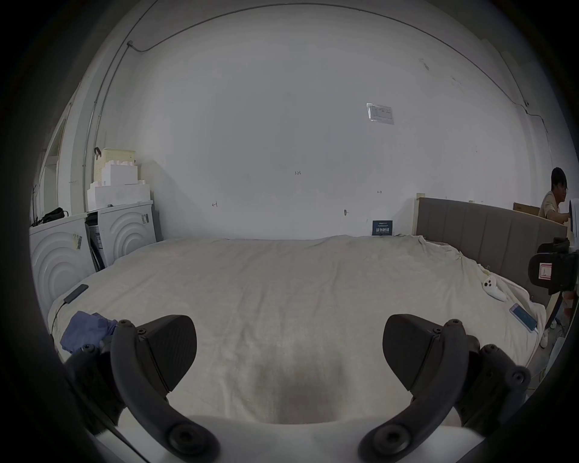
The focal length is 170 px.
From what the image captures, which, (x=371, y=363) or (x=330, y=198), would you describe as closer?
(x=371, y=363)

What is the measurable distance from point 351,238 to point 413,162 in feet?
2.735

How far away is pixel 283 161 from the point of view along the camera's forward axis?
1.136m

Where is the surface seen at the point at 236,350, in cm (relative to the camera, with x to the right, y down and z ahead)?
(-11.4, 25.3, 29.9)

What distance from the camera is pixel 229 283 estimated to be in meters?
0.572

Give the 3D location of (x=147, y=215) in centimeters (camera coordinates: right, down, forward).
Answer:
(-117.2, -14.0, 108.7)

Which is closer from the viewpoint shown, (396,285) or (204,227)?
(396,285)

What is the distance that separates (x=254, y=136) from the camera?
3.619 feet

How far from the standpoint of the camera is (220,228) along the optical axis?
1.270 m

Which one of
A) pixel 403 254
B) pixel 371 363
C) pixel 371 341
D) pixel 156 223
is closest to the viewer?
pixel 371 363

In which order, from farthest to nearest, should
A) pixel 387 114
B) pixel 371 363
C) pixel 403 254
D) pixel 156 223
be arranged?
1. pixel 156 223
2. pixel 387 114
3. pixel 403 254
4. pixel 371 363

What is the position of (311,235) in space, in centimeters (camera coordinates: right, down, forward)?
(15.6, 2.8, 124.1)

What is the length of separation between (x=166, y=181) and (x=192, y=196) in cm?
33.8

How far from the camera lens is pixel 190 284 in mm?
545

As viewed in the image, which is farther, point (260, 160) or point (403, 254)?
point (260, 160)

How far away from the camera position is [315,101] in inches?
39.96

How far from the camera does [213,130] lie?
1.099 meters

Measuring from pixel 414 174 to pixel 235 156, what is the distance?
139.3cm

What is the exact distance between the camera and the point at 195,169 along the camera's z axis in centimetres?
117.7

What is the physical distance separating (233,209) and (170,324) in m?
1.247

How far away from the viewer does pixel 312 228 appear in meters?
1.230

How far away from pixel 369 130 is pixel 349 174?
0.399 metres

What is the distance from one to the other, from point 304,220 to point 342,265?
57.5 cm
